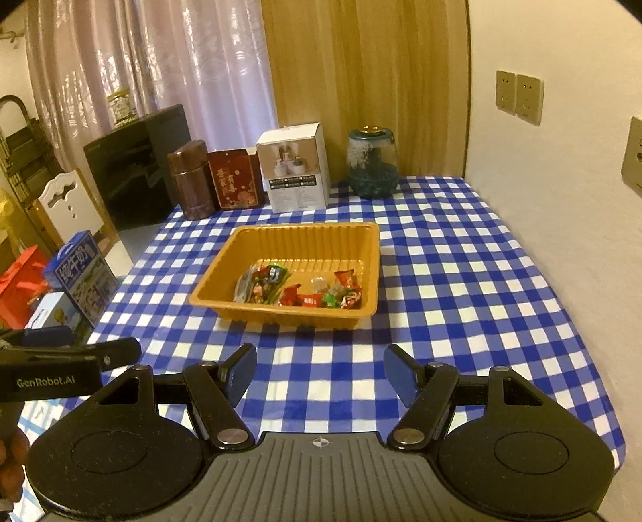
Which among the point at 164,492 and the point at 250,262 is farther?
the point at 250,262

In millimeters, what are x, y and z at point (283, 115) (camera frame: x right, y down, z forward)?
(-94, -414, 679)

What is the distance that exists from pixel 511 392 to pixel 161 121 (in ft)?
3.60

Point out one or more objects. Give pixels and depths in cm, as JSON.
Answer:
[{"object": "orange plastic tray", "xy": [225, 265], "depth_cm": 50.3}]

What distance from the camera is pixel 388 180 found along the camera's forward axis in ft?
2.22

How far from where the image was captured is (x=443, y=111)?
0.66m

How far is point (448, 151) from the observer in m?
0.73

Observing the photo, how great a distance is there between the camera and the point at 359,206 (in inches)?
27.30

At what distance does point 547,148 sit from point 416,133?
1.272 feet

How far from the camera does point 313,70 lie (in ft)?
1.98

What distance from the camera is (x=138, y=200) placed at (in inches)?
35.87

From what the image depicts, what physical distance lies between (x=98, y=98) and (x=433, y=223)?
1.99 metres

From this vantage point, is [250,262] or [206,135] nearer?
[250,262]

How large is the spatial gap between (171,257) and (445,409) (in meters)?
0.67

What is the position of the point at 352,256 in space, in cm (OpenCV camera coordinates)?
(5.7, -3.9, 54.1)

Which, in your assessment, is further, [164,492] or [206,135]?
[206,135]

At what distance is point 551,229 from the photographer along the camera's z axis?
1.370 ft

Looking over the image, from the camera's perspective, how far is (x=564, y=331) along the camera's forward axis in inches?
13.88
